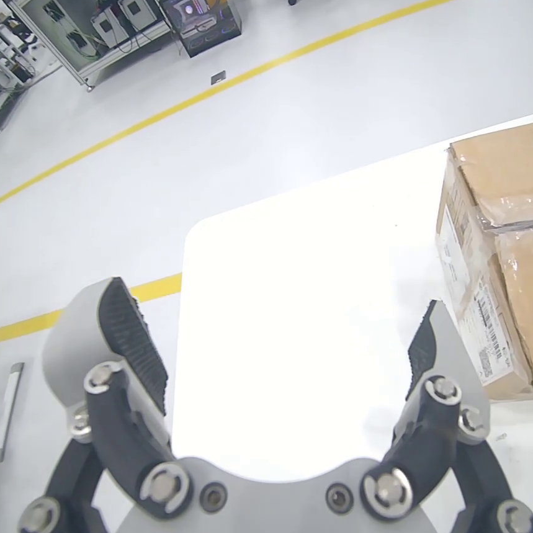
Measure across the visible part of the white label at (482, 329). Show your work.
Actual span ≈ 8.0 cm
Edges: (472, 297), (497, 379)
Span in the image = sqrt((497 - 472)^2 + (379 - 297)^2) = 86 px
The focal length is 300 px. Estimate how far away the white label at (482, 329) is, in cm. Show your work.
Depth = focal length * actual span / span in the image = 300 * 8.0 / 86 = 27.9 cm
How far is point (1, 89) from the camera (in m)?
3.306
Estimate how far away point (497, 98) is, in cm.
122.2
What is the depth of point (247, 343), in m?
0.470
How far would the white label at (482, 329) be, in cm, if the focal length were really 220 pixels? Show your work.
Depth = focal length * actual span / span in the image = 220 * 8.0 / 86 = 20.5 cm
